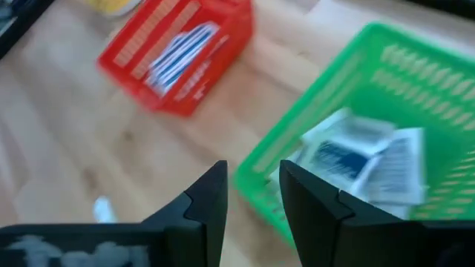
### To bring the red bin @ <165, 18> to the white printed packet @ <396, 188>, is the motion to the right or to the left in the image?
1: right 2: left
1

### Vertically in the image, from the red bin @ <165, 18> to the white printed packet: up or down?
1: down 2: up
1

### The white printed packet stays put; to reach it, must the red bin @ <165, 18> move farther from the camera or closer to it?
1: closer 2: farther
1

